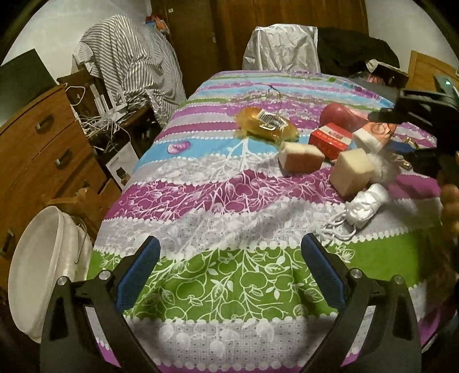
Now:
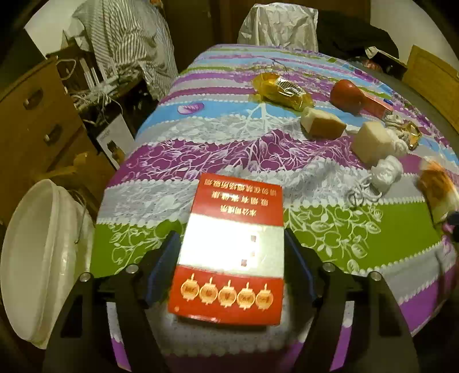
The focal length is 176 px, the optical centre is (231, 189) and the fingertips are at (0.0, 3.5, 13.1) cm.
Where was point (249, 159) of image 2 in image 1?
[212, 201]
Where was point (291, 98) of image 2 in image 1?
[272, 131]
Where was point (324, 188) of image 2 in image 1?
[286, 229]
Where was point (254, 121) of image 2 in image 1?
[232, 159]
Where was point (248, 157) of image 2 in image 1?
[211, 200]
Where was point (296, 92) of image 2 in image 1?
[277, 125]
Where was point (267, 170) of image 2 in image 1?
[231, 211]
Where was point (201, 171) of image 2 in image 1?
[175, 212]
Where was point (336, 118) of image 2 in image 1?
[314, 151]
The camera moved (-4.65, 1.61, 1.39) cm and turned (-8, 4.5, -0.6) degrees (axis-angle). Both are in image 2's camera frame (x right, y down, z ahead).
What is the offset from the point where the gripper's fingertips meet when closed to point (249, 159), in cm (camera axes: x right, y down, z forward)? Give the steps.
In image 1: (212, 201)
Lens distortion: small
With the camera's turn undone = (212, 201) rotated by (8, -4.5, 0.6) degrees = (198, 176)
Shift in x = 198 - 249 = -51 px
Pixels from centre = 198 - 231 = -33 px
Depth = (focal length × move right - pixels from centre × move ahead) / shift = (176 × (-4.65) - (-33) × 1.39) / (-51) = (-818.4 - (-45.87)) / (-51) = -772.53 / (-51) = 15.1 cm
Right of the camera = (x - centre x) × depth / focal length = (249 - 231) × 15.1 / 176 = 1.5 cm
Down from the camera = (y - centre y) × depth / focal length = (159 - 189) × 15.1 / 176 = -2.6 cm
Offset = (right, down, depth) - fingertips = (1.5, -2.6, 15.1) - (0.0, 3.5, 13.1) = (1.5, -6.1, 2.0) cm
Between the fingers? no
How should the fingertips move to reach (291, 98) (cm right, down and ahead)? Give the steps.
In image 1: (272, 131)
Lens distortion: too large to triangulate
Estimated depth ≈ 23.5 cm
Right of the camera ≈ 9.2 cm
Down from the camera ≈ -14.2 cm
Offset = (right, down, depth) - fingertips = (9.2, -14.2, 23.5) - (0.0, 3.5, 13.1) = (9.2, -17.7, 10.4) cm
Between the fingers? no
